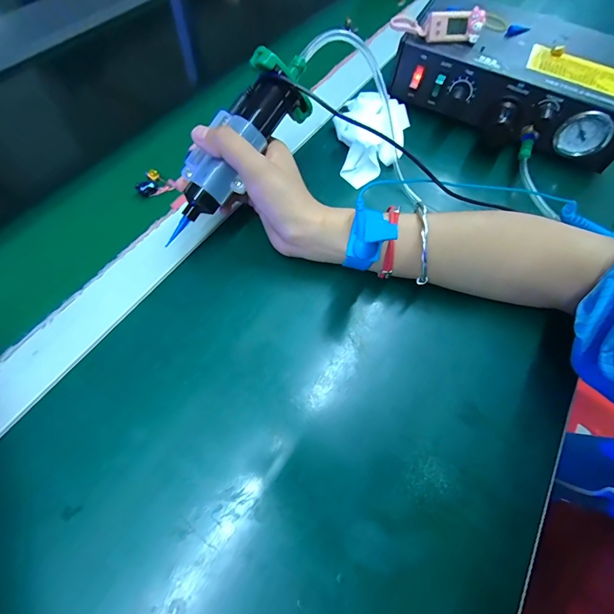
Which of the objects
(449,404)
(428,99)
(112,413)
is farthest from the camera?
(428,99)

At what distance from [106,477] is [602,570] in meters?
0.283

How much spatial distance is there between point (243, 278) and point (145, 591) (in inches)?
7.74

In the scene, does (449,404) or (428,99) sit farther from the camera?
(428,99)

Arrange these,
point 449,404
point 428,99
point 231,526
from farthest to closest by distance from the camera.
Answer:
point 428,99 → point 449,404 → point 231,526

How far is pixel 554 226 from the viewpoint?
24.4 cm

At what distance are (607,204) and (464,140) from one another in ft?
0.619

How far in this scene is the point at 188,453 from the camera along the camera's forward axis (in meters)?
0.211

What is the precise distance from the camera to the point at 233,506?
200 mm

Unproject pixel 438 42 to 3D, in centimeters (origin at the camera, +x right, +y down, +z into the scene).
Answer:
(12.9, -25.9, 34.1)

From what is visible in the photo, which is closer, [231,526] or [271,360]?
[231,526]

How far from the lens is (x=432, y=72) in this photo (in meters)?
0.350

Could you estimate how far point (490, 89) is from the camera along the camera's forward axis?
0.338m

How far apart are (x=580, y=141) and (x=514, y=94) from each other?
8.2cm

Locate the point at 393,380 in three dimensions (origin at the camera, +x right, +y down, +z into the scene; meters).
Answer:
(0.061, 0.052, 0.243)

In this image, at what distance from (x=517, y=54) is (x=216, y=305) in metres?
0.376

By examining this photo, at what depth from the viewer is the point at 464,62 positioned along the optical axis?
334 millimetres

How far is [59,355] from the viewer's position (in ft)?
0.752

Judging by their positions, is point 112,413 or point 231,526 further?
point 112,413

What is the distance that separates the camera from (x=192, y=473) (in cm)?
20.6

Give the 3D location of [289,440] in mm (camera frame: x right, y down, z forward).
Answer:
(-11, 84, 219)

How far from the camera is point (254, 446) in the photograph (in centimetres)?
21.5

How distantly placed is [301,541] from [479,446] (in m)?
0.125
